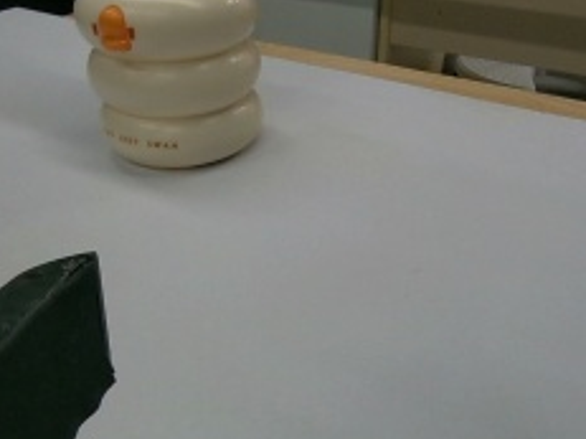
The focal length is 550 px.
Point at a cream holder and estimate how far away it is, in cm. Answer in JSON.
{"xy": [176, 54], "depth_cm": 29.3}
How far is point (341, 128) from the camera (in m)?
0.385
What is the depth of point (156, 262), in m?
0.263
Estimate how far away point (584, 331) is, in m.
0.226
